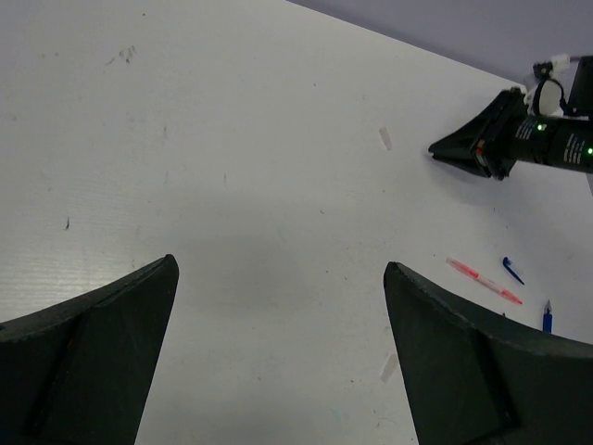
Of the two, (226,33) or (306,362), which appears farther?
(226,33)

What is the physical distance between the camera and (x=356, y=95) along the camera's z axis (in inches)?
21.46

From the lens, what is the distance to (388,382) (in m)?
0.424

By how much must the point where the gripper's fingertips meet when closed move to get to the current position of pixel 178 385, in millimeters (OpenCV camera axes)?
(-104, 134, 191)

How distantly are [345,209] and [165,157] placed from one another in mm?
228

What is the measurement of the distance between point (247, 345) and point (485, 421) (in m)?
0.327

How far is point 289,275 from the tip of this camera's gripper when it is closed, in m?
0.271

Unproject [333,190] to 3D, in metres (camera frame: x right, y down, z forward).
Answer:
(0.050, -0.045, 0.476)

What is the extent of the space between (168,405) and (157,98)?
12.95 inches

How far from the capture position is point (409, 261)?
48.9cm

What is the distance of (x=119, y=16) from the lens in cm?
43.5

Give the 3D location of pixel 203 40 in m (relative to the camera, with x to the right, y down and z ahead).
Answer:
(-0.120, -0.241, 0.469)

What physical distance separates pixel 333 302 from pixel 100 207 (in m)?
0.272

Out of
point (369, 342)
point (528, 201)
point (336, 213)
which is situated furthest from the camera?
point (528, 201)

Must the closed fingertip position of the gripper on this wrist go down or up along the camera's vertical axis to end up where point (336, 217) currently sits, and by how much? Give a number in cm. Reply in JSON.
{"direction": "up", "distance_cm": 2.7}

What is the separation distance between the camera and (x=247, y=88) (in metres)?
0.473

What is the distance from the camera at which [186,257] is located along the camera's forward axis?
38.0 cm

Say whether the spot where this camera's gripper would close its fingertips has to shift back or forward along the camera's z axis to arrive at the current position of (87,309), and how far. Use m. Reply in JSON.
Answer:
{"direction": "back", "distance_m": 0.060}

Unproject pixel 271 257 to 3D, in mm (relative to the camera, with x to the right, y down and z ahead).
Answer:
(-27, 37, 416)

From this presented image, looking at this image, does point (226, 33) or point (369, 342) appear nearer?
point (369, 342)

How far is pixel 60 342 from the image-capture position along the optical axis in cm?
7.6

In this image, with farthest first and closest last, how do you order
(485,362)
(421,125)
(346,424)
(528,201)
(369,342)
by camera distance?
(528,201) → (421,125) → (369,342) → (346,424) → (485,362)

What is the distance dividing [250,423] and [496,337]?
0.338 m

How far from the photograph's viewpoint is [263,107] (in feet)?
1.555

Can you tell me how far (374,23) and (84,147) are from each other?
0.503m

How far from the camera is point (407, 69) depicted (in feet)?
1.998
